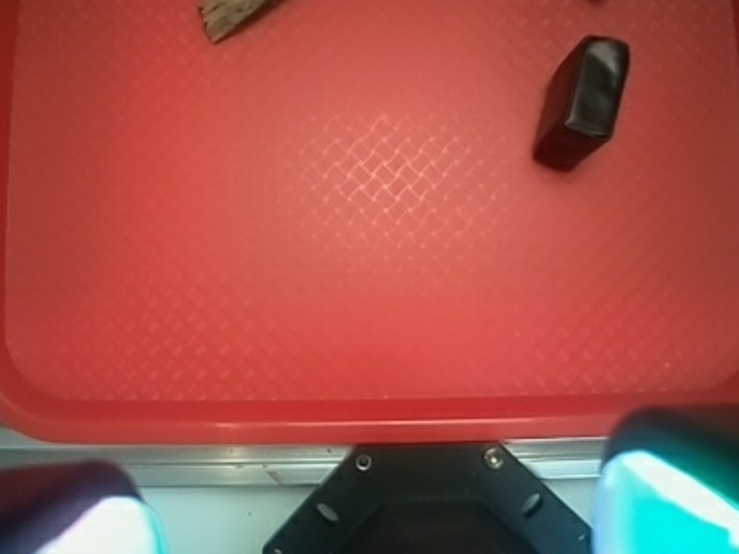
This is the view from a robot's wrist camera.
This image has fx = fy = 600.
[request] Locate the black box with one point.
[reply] (x=585, y=101)
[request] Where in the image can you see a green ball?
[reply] not in the image
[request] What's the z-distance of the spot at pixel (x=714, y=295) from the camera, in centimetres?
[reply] 27.7 centimeters
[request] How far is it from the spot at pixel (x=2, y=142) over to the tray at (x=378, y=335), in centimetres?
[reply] 20.2 centimeters
